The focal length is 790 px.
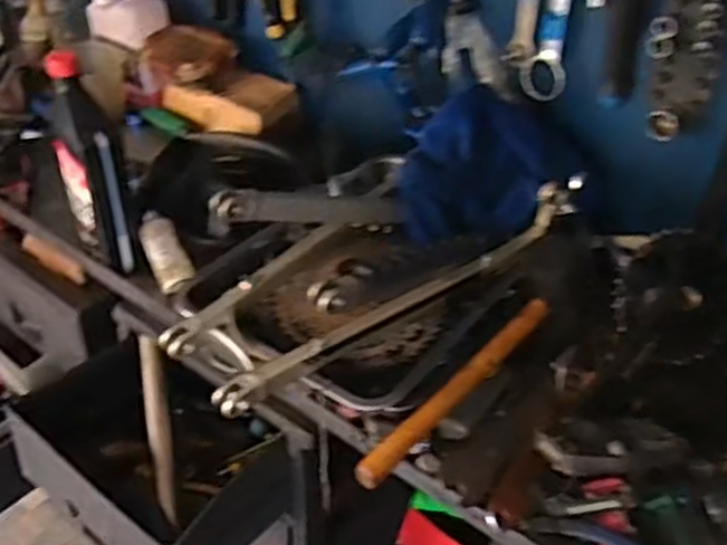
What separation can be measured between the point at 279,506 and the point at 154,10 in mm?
777

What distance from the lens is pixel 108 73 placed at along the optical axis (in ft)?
4.216

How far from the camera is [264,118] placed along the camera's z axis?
1.191 metres

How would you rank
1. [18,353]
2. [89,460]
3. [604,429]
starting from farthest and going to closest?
1. [18,353]
2. [89,460]
3. [604,429]

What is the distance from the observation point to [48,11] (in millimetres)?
1452

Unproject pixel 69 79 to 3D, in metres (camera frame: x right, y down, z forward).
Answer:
(-0.328, -0.216, 0.909)

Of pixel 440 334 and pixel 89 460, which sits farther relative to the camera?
pixel 89 460

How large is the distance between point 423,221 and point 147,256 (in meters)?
0.342

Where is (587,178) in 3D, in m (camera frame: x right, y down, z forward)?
(0.259, -0.108, 0.900)

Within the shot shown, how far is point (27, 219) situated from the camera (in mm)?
1080

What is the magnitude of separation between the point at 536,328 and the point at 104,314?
1.993 feet

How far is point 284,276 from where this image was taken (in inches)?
32.51

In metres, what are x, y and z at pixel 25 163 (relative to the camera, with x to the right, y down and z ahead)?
(-0.488, -0.158, 1.179)

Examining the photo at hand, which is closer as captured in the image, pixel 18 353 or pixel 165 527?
pixel 165 527

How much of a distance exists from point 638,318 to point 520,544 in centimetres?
25.7

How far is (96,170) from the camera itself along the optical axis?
3.029 ft

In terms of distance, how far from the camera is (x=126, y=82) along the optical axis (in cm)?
129.1

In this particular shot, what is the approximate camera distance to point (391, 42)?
0.892 meters

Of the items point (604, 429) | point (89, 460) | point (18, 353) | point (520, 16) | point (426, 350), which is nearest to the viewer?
point (604, 429)

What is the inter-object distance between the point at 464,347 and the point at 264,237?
272mm

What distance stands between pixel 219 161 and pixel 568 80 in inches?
19.54

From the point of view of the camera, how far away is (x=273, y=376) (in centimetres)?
71.9

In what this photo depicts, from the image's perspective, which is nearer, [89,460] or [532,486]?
[532,486]
